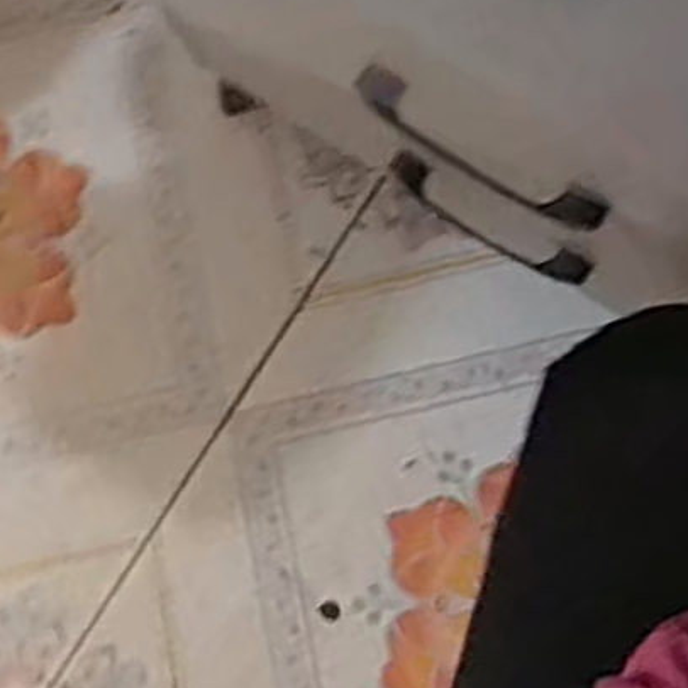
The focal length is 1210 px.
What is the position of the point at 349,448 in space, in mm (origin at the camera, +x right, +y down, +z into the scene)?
(6, 73, 883)

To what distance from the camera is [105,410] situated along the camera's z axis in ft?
2.973

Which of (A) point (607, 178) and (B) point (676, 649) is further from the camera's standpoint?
(A) point (607, 178)

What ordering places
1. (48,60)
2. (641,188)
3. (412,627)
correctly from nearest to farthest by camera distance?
(641,188)
(412,627)
(48,60)

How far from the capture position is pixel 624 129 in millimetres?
592

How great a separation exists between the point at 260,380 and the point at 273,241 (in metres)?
0.102

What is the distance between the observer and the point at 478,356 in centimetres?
86.4

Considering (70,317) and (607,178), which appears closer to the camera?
(607,178)

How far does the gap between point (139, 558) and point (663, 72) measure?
20.72 inches

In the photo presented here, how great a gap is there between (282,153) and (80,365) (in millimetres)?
214

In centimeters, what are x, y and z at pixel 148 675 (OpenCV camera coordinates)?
(-13.3, 22.6, 88.2)

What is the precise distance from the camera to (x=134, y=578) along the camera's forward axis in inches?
35.09

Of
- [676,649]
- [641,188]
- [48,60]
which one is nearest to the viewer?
[676,649]

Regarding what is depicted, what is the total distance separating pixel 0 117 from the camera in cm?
95.7

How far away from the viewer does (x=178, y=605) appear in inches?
34.82

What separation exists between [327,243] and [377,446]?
15.3cm

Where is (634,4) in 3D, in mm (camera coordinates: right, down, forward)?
(136, -159, 546)

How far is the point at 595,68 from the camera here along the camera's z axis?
0.584m

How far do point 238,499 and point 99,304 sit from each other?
177 millimetres

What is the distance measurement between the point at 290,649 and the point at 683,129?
48.0 centimetres

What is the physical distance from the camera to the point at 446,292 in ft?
2.837

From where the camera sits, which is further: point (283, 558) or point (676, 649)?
point (283, 558)

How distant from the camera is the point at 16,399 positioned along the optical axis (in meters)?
0.918
